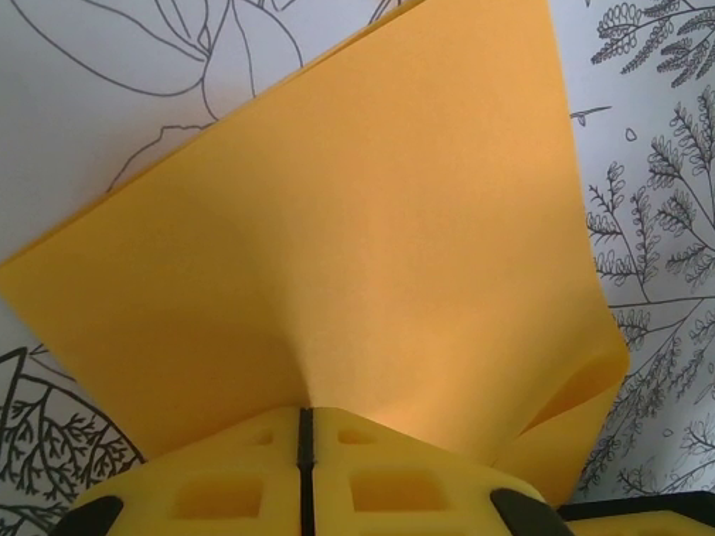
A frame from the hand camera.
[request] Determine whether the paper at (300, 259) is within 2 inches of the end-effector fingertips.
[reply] yes
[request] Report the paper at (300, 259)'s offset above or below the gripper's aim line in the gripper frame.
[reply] 1.2 inches up
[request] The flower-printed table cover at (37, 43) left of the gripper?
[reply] yes
